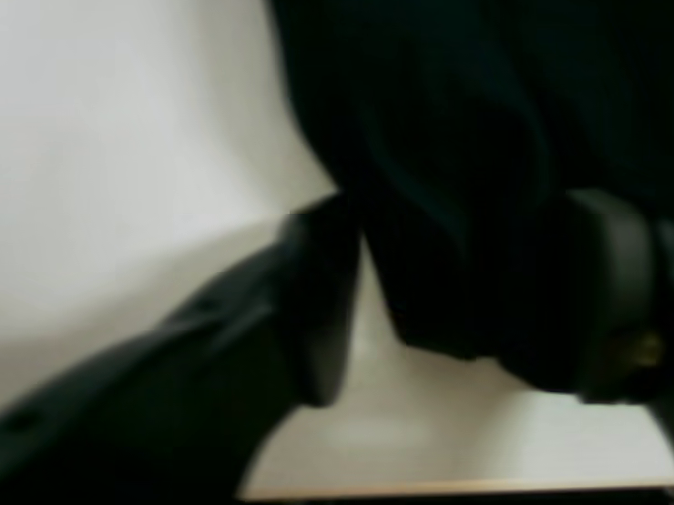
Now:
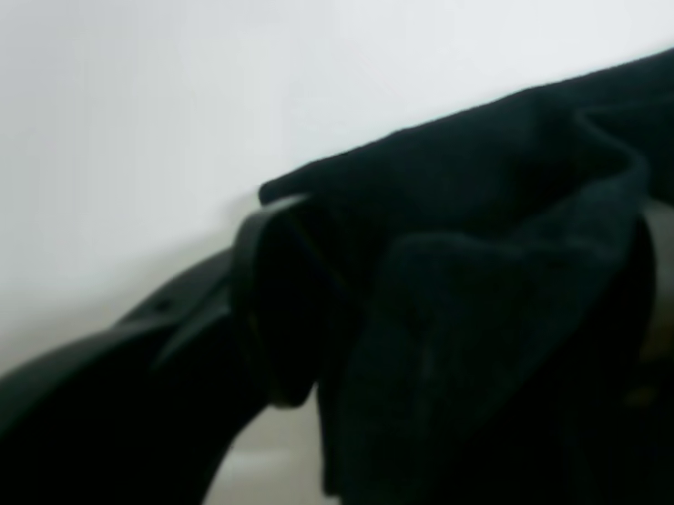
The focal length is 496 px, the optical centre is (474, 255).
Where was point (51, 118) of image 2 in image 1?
out of view
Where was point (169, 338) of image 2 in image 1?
on the gripper
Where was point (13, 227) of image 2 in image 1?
out of view
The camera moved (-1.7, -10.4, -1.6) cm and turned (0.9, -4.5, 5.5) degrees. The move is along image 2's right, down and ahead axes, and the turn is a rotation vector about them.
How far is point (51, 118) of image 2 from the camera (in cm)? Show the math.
In image 1: out of view, so can't triangulate
Depth by eye: about 14.1 cm
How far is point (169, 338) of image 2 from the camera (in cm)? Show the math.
In image 1: it moves with the camera, so can't triangulate
Depth by eye: about 7.1 cm
